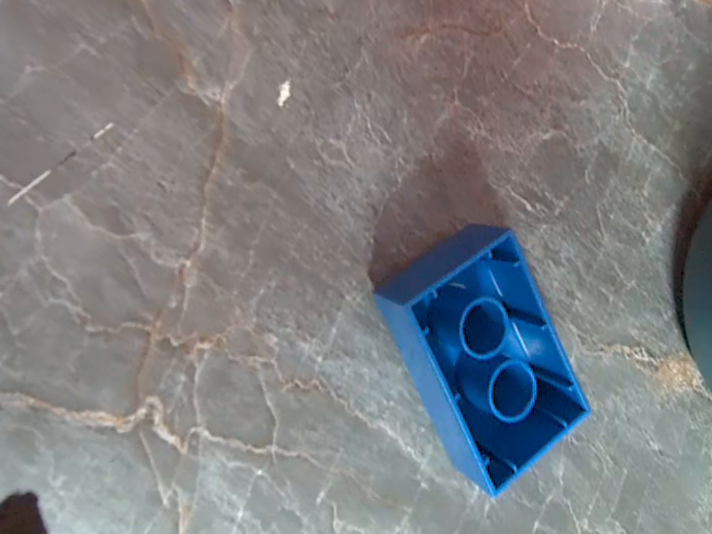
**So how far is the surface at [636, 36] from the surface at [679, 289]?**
Roughly 7.3cm

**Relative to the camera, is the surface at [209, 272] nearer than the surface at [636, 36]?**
Yes

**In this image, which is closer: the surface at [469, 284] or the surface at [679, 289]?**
The surface at [469, 284]

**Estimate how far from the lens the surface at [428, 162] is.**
Roughly 17.9cm

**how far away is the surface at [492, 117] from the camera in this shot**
Roughly 18.4cm

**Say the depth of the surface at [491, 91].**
Roughly 18.3cm

